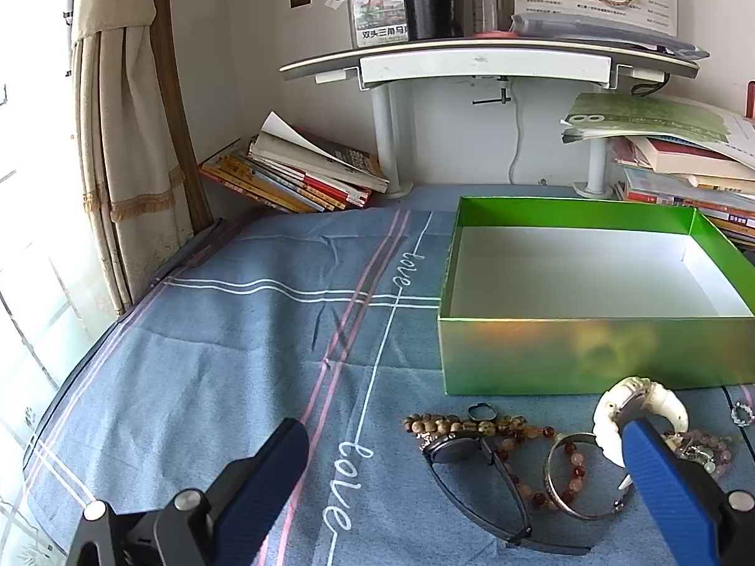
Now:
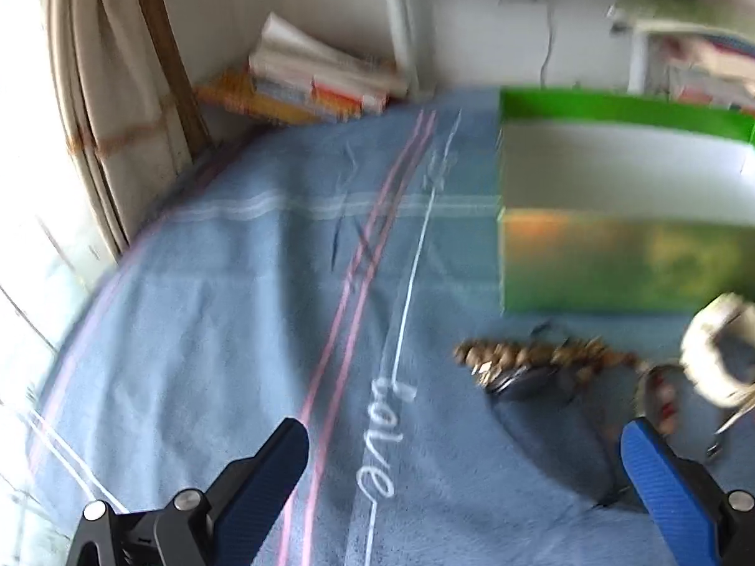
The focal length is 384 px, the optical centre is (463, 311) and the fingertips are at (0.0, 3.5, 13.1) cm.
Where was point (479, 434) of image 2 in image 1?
[419, 486]
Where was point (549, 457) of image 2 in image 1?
[474, 506]
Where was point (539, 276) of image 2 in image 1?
[473, 368]
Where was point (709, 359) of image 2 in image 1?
[614, 431]
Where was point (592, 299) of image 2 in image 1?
[519, 383]
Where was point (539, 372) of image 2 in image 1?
[465, 441]
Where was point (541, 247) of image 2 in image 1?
[471, 346]
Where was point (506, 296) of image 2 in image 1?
[447, 383]
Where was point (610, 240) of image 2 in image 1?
[528, 339]
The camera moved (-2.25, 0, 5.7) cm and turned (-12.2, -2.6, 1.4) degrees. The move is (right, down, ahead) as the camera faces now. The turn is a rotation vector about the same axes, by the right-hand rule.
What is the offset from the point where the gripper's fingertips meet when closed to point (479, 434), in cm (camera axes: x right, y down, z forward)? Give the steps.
In image 1: (419, 486)
Lens distortion: too large to triangulate
Depth by eye ≈ 18.1 cm
Right of the camera ≈ 0.8 cm
Down from the camera ≈ 6.0 cm
From the fingertips = (right, down, depth) - fingertips = (0.8, 6.0, 18.1) - (0.0, 3.5, 13.1) = (0.8, 2.5, 5.0) cm
Between the fingers? no
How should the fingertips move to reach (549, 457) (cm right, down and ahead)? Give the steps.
In image 1: (474, 506)
Lens distortion: too large to triangulate
Depth by eye ≈ 17.0 cm
Right of the camera ≈ 4.1 cm
Down from the camera ≈ 7.0 cm
From the fingertips = (right, down, depth) - fingertips = (4.1, 7.0, 17.0) - (0.0, 3.5, 13.1) = (4.1, 3.5, 3.9) cm
Between the fingers? no
